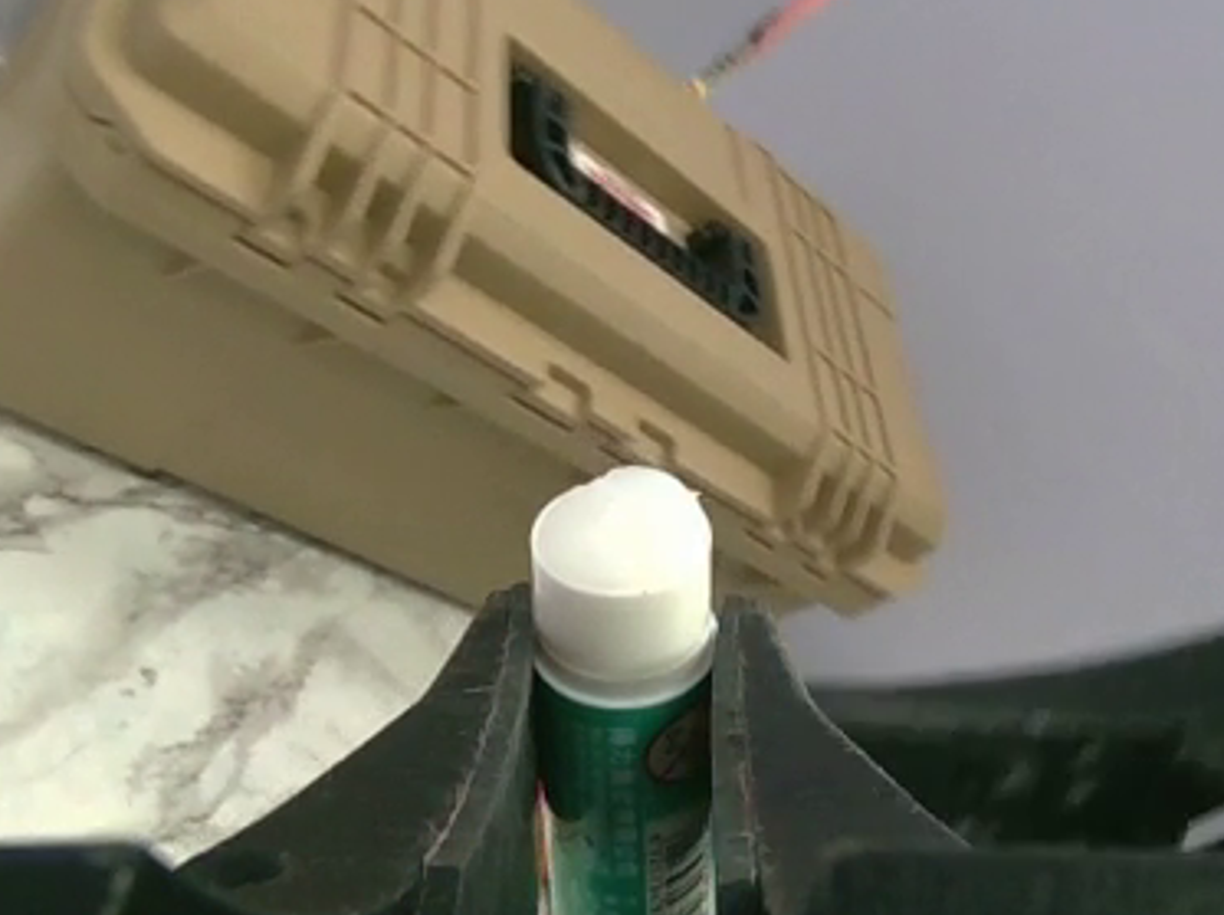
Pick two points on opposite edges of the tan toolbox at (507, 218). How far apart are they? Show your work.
Physical size ≈ 27.3 cm
Edges: (362, 556), (596, 14)
Size in pixels = √((596 - 362)² + (556 - 14)²) = 590 px
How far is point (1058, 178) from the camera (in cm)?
80.9
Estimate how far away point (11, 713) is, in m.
0.46
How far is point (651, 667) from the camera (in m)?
0.12
